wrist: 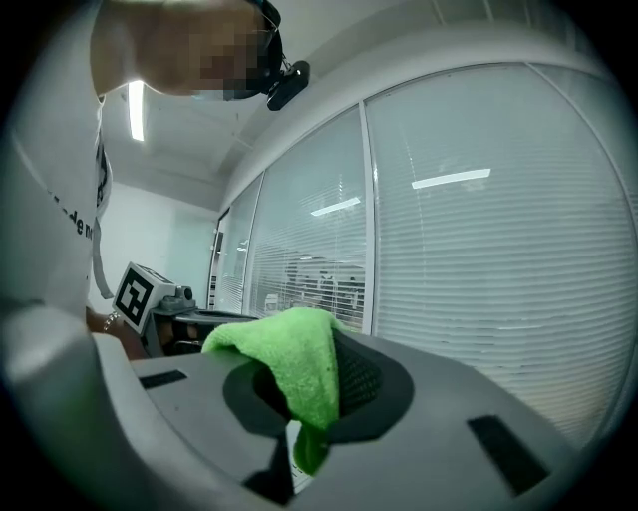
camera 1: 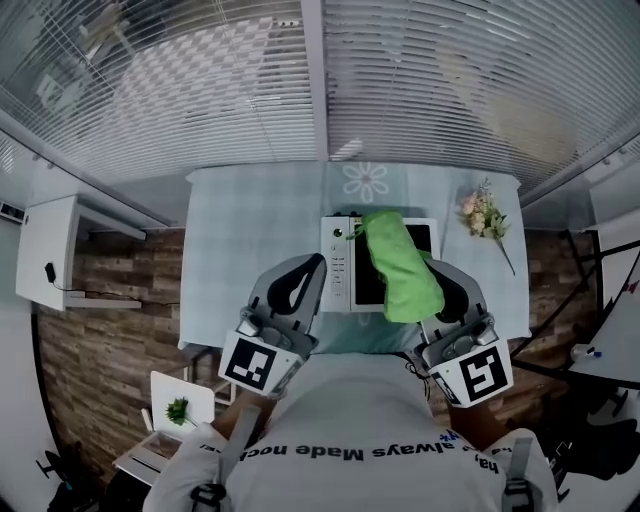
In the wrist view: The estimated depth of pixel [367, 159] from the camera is 58.7 cm.
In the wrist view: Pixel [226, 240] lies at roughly 183.3 cm from the camera.
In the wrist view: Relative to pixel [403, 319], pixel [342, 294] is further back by 16.3 cm.
